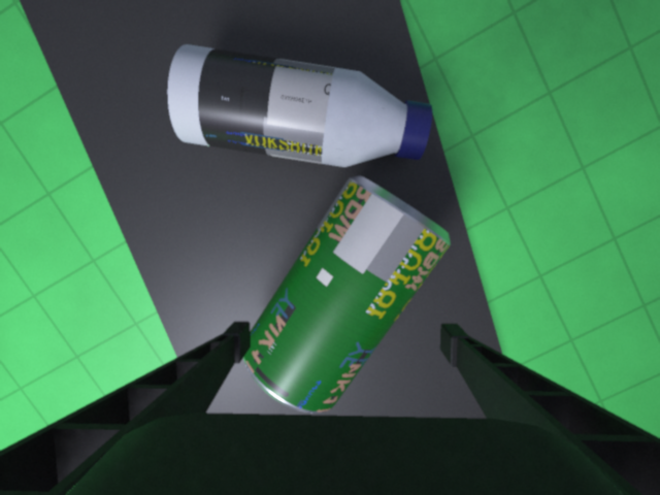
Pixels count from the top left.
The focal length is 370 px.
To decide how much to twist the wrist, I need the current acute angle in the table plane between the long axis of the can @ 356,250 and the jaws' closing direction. 57°
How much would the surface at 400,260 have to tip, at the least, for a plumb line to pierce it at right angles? 16°
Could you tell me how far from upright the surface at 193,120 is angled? 54°
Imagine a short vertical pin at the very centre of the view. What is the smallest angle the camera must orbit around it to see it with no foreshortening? 80°
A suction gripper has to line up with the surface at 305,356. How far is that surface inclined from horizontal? 5°
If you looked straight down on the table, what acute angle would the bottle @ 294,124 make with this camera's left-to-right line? 9°
